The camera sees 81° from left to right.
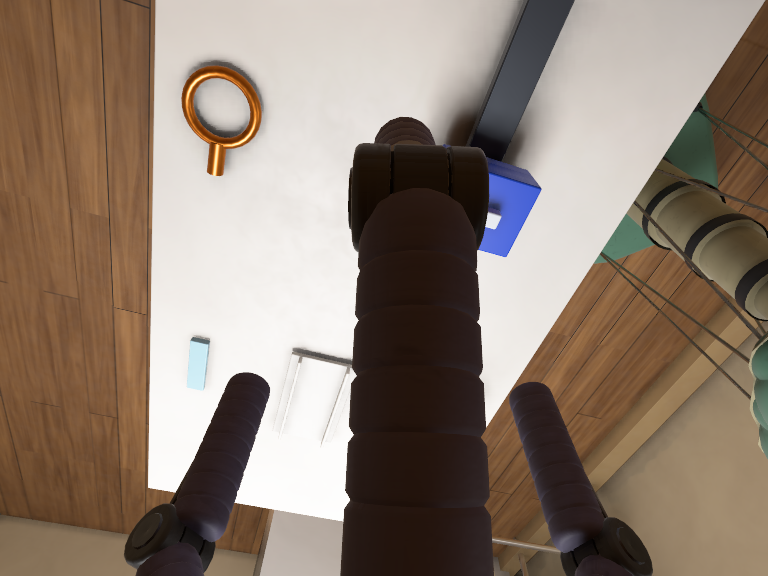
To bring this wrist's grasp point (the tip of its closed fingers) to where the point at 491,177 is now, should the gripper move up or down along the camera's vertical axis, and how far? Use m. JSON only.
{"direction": "up", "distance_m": 0.117}

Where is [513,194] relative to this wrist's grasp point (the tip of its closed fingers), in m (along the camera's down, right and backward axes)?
(-0.103, 0.122, -0.299)

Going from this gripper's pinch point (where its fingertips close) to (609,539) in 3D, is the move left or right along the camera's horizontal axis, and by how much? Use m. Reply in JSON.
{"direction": "right", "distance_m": 0.049}

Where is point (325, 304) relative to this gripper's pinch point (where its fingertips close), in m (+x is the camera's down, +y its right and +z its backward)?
(0.010, -0.083, -0.480)

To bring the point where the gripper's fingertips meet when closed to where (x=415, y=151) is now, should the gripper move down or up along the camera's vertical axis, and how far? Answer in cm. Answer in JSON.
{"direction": "up", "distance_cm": 2.9}

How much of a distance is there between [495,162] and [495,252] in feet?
0.300

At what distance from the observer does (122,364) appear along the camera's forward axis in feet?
6.433

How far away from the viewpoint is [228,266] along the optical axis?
0.578 m

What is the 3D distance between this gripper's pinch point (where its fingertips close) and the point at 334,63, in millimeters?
398

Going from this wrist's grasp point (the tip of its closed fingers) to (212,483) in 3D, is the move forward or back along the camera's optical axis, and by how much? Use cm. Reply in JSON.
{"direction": "back", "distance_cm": 1.9}

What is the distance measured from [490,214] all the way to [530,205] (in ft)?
0.143

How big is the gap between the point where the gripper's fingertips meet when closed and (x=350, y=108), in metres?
0.396

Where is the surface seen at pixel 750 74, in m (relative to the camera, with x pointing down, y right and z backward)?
(-0.620, 1.064, -1.298)

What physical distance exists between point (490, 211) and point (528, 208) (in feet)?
0.136

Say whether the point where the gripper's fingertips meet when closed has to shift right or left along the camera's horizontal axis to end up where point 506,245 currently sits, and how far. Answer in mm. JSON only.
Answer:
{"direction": "right", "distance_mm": 123}

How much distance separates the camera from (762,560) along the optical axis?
1.585 metres

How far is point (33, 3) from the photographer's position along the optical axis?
1220 mm

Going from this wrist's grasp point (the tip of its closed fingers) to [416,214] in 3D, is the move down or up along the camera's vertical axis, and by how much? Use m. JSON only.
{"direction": "up", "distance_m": 0.021}

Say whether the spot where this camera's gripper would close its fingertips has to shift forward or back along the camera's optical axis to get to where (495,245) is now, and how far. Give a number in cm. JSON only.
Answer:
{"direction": "forward", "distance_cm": 33.0}

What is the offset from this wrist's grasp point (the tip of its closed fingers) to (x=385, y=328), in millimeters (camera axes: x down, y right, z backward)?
(-9, -3, 87)
